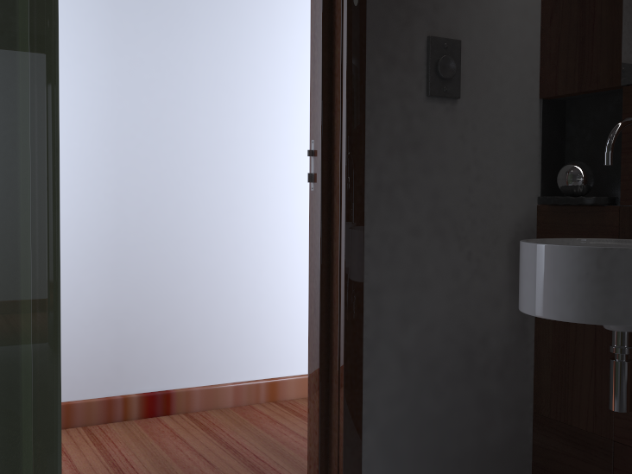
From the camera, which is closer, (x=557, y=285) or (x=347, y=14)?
(x=557, y=285)

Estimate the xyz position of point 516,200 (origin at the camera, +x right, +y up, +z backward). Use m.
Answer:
(0.60, 0.11, -2.25)

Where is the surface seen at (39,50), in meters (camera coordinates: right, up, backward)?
(-0.33, 0.22, -0.94)

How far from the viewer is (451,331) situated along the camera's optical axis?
7.10 feet

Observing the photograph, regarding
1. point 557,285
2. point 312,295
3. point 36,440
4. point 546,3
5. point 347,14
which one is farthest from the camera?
point 546,3

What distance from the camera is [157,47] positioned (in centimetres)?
334

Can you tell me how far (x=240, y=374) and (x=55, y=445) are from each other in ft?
8.69

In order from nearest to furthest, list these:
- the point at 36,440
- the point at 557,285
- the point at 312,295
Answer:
the point at 36,440 → the point at 557,285 → the point at 312,295

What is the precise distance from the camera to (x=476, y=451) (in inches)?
87.5

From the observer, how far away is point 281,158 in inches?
143

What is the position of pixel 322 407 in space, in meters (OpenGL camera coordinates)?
(0.02, -0.46, -2.07)

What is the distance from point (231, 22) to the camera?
3489mm

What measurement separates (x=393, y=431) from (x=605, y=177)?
3.12 ft

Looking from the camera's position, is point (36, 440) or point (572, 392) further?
point (572, 392)

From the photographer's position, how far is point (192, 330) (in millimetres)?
3473

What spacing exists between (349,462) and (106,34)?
2122mm

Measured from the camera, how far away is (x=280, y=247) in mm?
3648

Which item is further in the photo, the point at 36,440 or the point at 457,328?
the point at 457,328

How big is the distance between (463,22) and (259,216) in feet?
5.53

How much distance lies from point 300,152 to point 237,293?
0.74 meters

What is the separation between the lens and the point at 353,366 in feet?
6.63

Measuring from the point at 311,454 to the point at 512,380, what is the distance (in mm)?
646

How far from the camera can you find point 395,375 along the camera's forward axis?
2.08 meters
